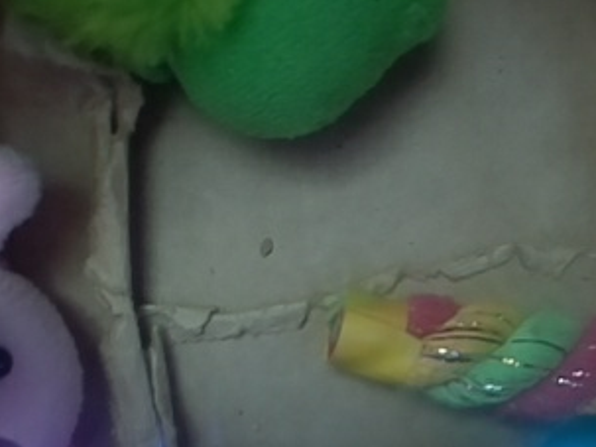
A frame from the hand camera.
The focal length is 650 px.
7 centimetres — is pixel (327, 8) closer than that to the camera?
nope
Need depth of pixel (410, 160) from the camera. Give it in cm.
13.4 centimetres
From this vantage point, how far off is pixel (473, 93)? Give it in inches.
5.3 inches
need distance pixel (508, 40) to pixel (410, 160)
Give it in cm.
3.1 centimetres
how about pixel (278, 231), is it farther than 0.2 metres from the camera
nope
